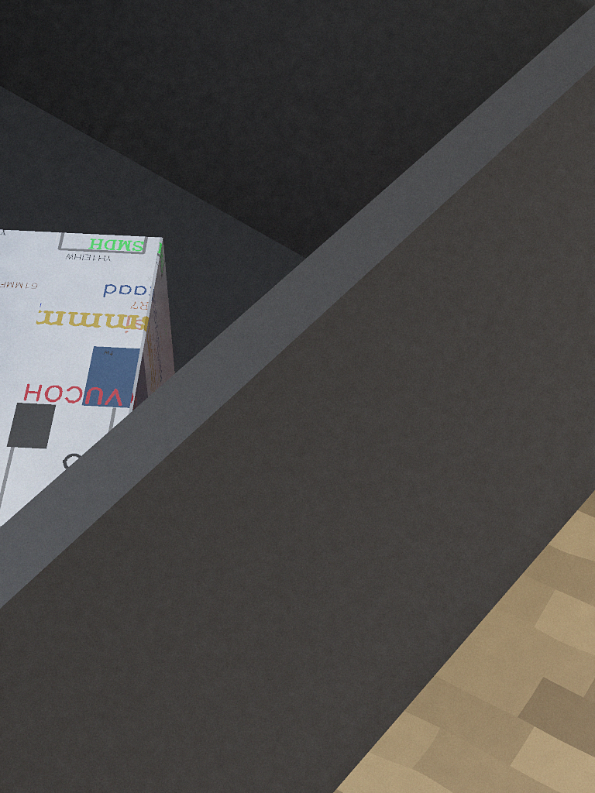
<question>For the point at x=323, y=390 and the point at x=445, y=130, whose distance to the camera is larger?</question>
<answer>The point at x=445, y=130.</answer>
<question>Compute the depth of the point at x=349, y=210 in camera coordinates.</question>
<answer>61.7 cm.</answer>
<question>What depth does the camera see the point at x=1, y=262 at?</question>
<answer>52.1 cm.</answer>
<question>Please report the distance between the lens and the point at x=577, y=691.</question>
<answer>53.0 cm.</answer>
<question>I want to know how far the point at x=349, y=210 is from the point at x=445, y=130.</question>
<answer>7.0 cm.</answer>
